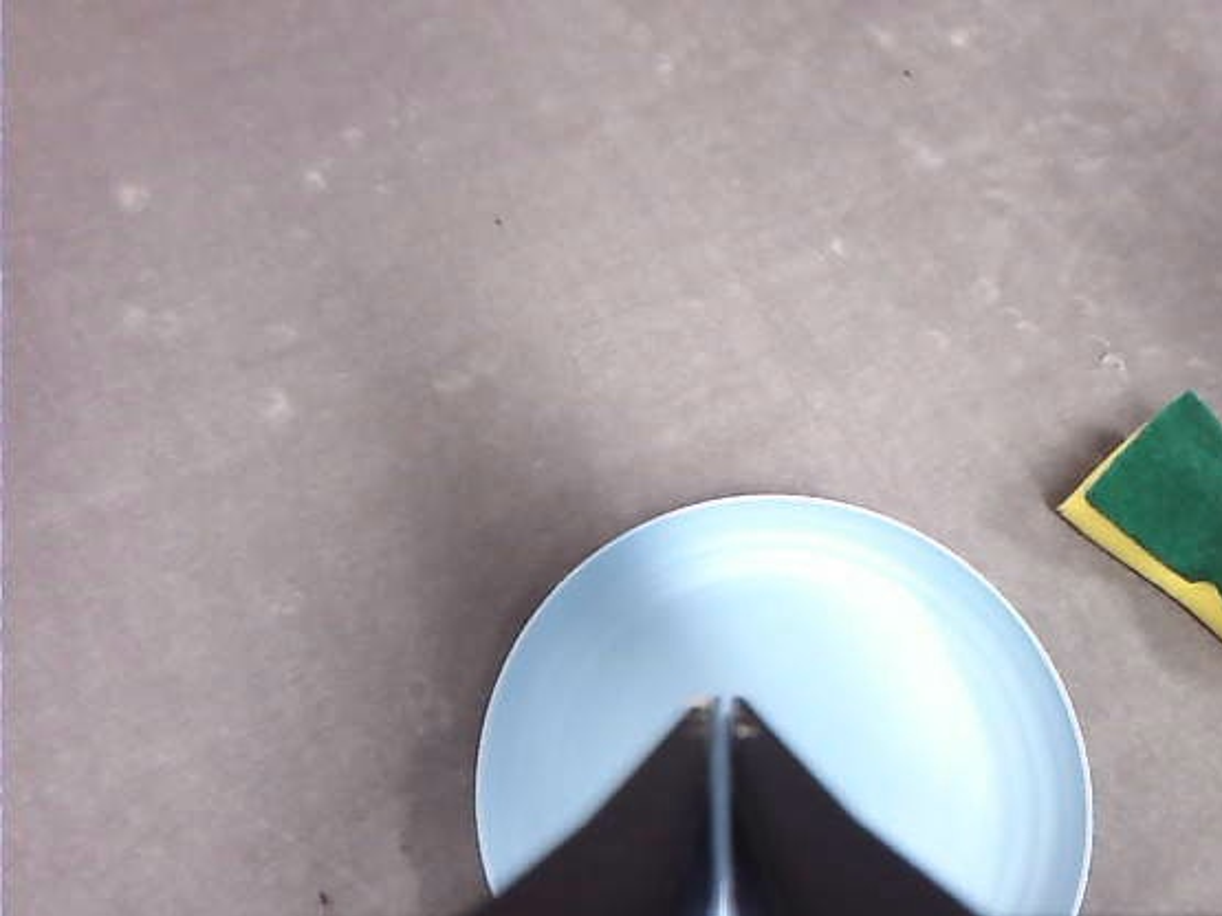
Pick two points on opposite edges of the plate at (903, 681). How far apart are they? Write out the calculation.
Real size ≈ 20.3 cm
Edges: (495, 684), (1076, 718)
Apparent size = √((1076 - 495)² + (718 - 684)²) = 582 px
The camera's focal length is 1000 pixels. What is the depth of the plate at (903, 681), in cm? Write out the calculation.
Depth = focal length · real size / apparent size = 1000 · 20.3 / 582 = 34.9 cm
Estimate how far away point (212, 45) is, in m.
0.510
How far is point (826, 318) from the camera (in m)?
0.449
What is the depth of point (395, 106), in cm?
49.6
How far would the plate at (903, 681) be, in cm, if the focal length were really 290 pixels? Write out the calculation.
Depth = focal length · real size / apparent size = 290 · 20.3 / 582 = 10.1 cm
